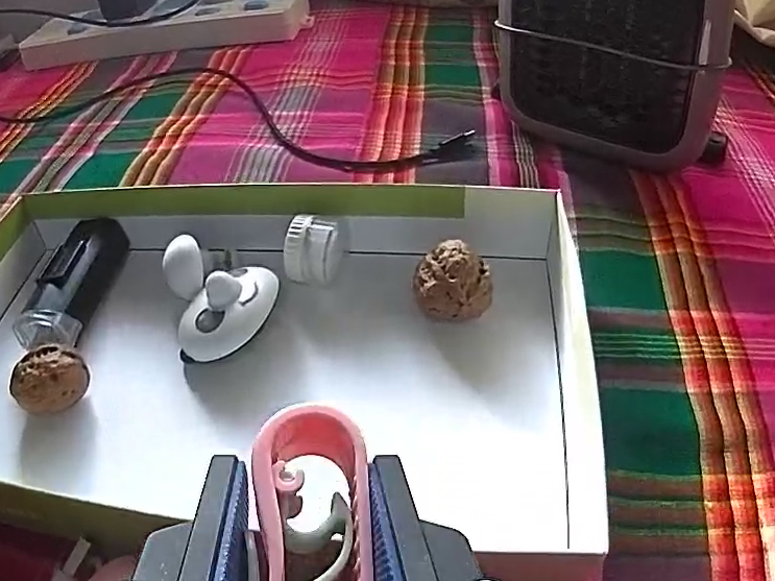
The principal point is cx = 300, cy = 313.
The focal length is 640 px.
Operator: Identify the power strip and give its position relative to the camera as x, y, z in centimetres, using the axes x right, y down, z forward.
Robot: (-2.5, -22.8, 44.6)
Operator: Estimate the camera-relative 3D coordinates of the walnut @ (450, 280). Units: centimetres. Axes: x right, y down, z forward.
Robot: (5.2, -1.2, 21.6)
